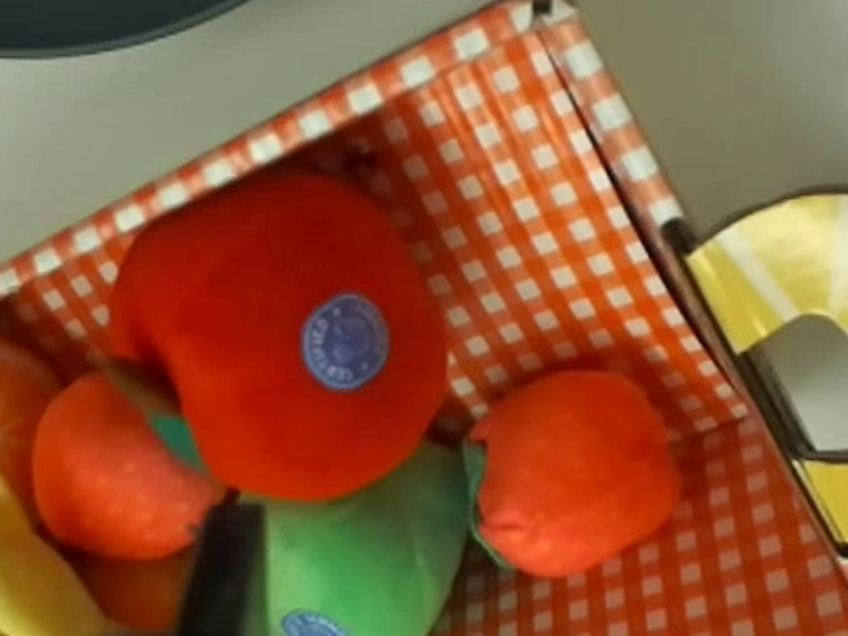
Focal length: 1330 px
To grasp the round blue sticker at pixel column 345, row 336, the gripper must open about 2.1 cm.
